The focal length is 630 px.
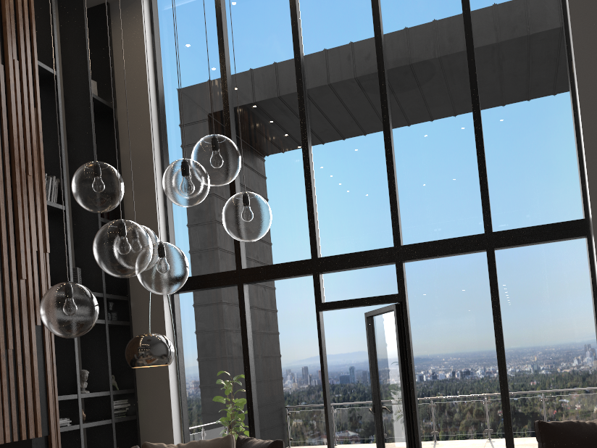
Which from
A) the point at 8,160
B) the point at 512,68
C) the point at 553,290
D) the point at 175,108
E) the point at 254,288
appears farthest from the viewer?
the point at 175,108

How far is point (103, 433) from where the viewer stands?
6287mm

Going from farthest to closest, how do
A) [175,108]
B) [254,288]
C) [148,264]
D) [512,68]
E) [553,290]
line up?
[175,108] > [254,288] > [512,68] > [553,290] > [148,264]

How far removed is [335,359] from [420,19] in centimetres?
1869

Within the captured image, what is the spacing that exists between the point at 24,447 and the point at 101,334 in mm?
1672

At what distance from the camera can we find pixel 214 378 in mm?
6797

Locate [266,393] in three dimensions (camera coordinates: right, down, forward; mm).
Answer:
(-343, 1796, 6566)

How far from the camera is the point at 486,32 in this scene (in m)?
6.52

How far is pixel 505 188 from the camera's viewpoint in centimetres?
617

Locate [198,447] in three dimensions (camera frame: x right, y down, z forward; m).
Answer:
(-0.84, 1.84, 5.03)

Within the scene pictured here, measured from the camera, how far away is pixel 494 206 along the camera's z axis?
6.17m

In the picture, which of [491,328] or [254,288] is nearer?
[491,328]

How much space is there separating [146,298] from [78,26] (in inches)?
118

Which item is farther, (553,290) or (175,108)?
(175,108)

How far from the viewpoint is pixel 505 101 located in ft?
20.8

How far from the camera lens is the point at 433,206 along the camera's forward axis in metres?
6.36

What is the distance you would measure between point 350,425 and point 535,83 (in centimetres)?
667

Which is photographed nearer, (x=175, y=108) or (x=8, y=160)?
(x=8, y=160)

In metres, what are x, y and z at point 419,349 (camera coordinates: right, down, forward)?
(1.19, 1.22, 6.13)

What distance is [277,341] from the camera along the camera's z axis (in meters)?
6.64

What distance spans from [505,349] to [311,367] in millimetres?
1926

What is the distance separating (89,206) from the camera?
299 centimetres

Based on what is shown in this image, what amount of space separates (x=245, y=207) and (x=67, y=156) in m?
4.69
